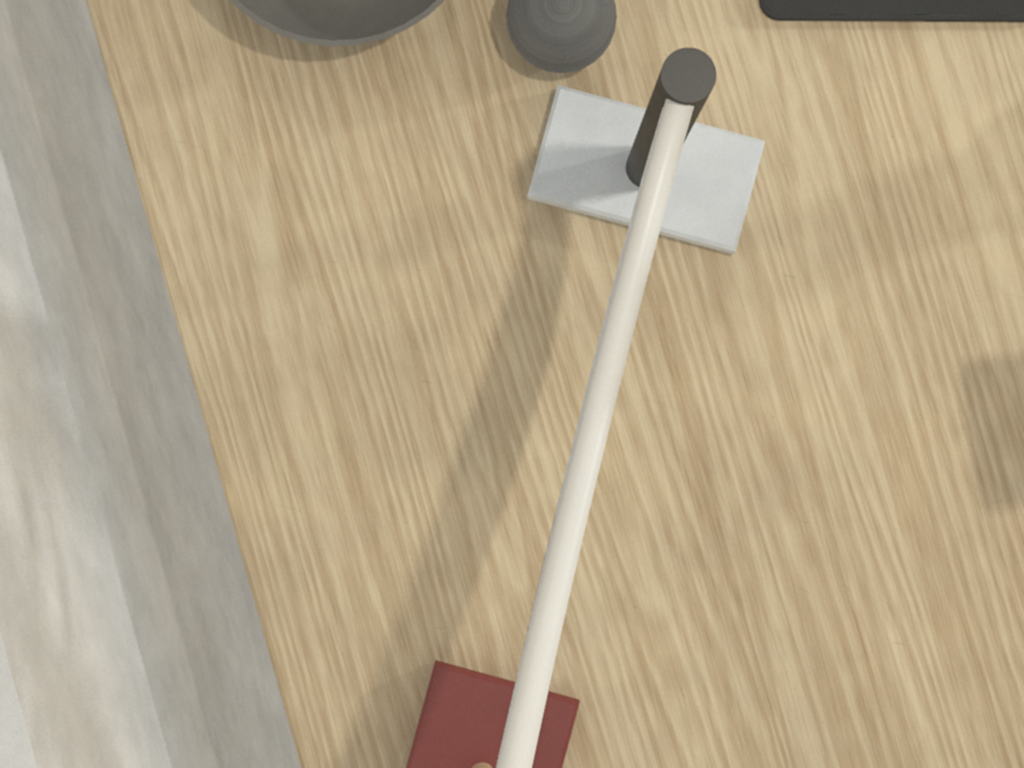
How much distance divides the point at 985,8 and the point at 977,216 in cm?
10.9

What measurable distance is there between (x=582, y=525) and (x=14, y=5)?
62.2cm

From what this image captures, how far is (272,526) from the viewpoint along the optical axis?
36.05 inches

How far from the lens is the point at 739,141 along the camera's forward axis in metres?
0.910

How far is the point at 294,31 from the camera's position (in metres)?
0.890

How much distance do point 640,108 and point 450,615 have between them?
11.08 inches

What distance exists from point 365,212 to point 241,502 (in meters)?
0.165

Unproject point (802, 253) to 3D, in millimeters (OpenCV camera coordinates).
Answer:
(153, -69, 923)

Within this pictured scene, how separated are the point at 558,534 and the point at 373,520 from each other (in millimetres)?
283

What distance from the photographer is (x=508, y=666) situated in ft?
2.993

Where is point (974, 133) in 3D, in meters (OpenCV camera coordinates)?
(0.244, -0.132, 0.926)

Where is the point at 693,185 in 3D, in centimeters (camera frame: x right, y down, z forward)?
(9.4, -10.3, 90.9)

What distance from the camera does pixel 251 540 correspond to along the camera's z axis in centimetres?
91.5

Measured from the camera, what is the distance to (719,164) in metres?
0.910

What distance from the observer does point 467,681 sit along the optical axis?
35.32 inches

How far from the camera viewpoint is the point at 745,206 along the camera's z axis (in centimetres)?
90.9

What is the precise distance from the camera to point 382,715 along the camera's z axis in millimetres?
911

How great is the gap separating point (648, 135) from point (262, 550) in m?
0.304
